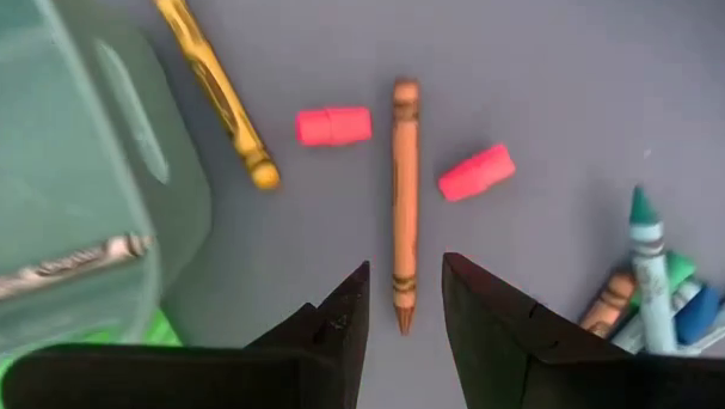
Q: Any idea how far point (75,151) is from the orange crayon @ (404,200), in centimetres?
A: About 11.6 cm.
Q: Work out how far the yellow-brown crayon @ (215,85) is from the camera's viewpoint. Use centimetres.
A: Depth: 12.6 cm.
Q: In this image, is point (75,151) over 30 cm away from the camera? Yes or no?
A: no
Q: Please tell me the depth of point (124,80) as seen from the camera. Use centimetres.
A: Depth: 9.7 cm.
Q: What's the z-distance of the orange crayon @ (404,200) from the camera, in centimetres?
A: Looks like 13.6 cm.
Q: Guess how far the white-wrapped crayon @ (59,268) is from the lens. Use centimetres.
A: 13.4 cm or so.
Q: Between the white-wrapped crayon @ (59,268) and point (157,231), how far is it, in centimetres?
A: Estimated: 8.1 cm.
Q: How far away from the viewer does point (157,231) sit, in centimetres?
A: Its depth is about 8.5 cm.
